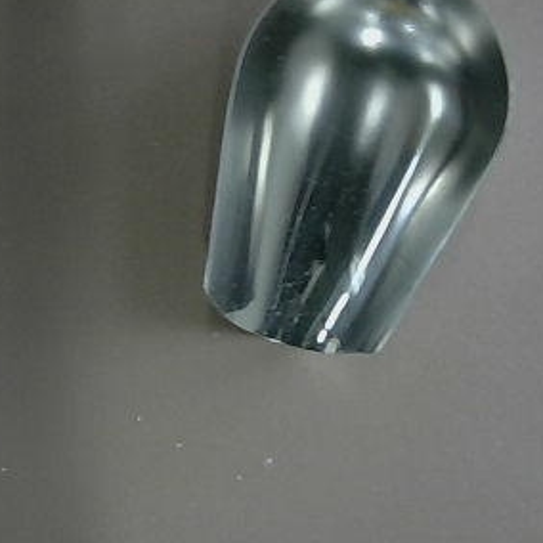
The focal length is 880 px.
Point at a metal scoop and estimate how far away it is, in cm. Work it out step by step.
Position in the image: (368, 96)
Edge pixels: (261, 19), (506, 80)
Apparent span = √((506 − 261)² + (80 − 19)²) = 252 px
True span ≈ 8.7 cm
Depth = focal length × true span / apparent span = 880 × 8.7 / 252 = 30.4 cm
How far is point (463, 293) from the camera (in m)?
0.352
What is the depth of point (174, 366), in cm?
34.2
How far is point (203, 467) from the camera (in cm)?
34.4
